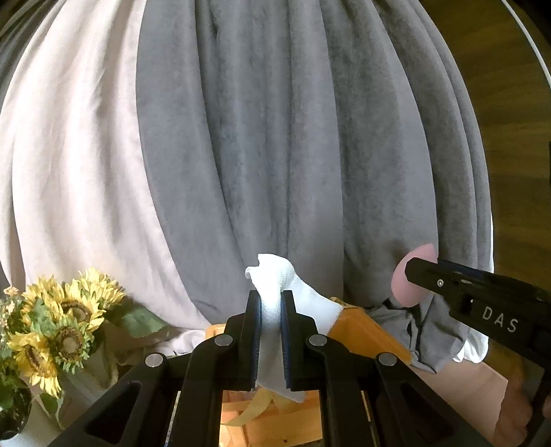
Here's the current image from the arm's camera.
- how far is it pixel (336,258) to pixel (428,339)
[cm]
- ~30.4 cm.
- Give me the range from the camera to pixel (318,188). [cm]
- ~34.7 cm.
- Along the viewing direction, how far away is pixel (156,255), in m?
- ~0.407 m.
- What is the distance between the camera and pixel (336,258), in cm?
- ~39.0 cm.
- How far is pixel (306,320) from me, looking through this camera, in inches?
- ~3.5 in.
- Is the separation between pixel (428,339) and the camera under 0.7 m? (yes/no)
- Yes.
